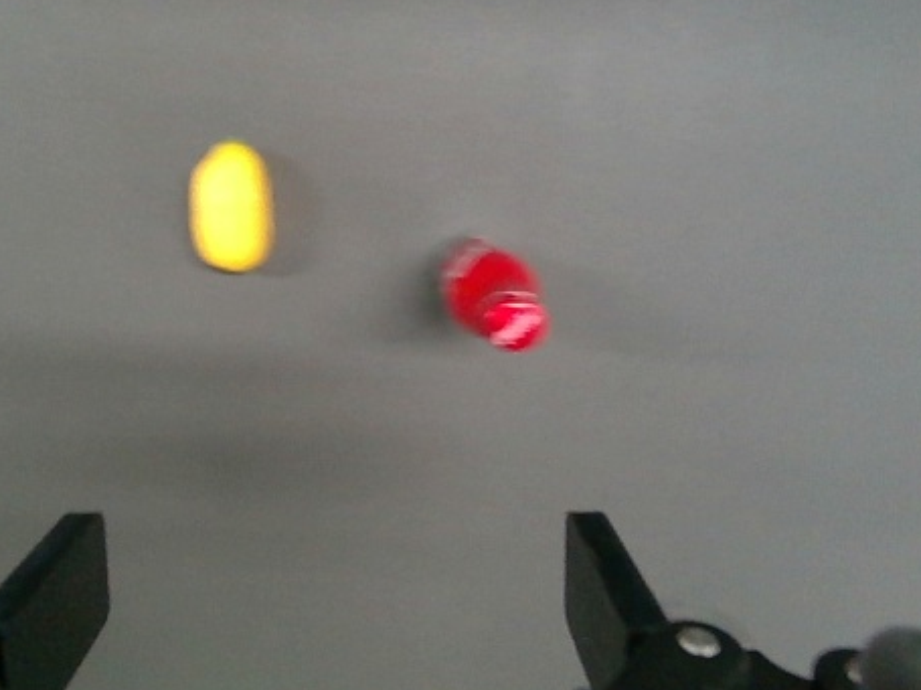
What's the left-right separation from the fingertips to the bottle? A rough figure will do. Don't use digits. Right by seven centimetres
How far forward of the tool tip is the bottle, along the tool axis? A rough figure will do. Don't use digits. Twenty-six centimetres
